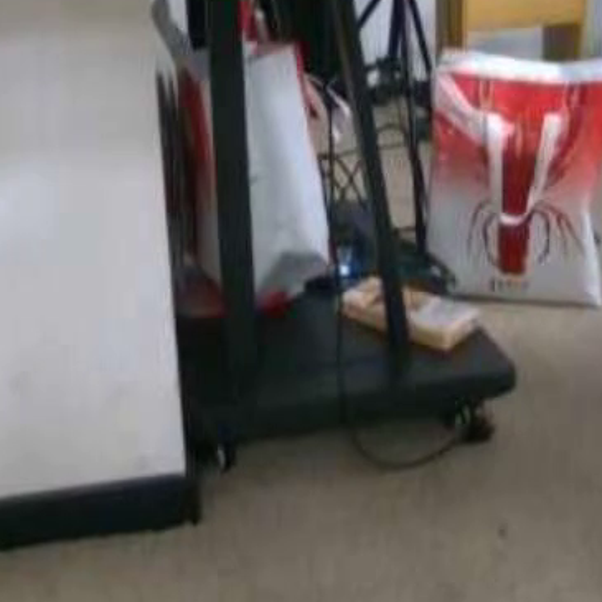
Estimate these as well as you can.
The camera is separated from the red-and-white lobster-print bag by 1.3 metres.
